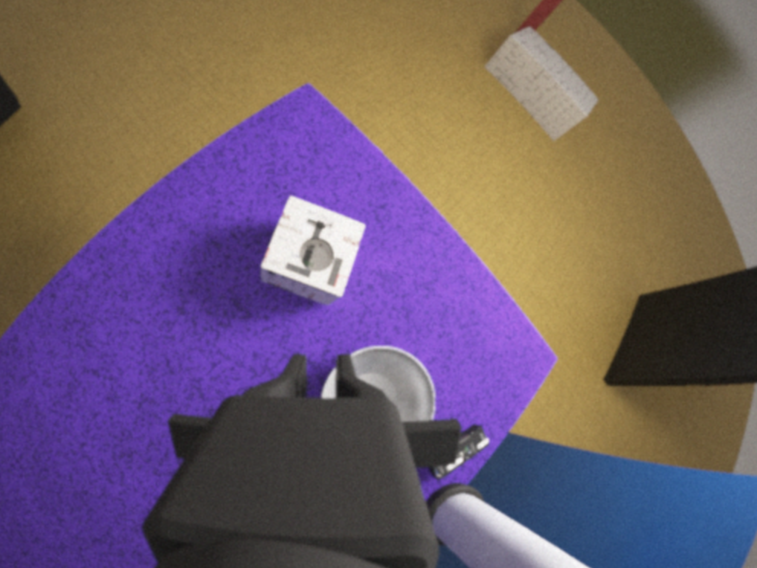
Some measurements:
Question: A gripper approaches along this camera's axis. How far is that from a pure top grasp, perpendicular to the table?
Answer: 21 deg

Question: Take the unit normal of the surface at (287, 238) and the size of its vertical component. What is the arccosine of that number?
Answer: 0 deg

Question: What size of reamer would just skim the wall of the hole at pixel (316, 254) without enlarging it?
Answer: 35 millimetres

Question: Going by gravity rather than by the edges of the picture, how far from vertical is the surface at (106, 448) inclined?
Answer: 90 deg

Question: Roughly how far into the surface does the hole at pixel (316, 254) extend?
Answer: 27 millimetres

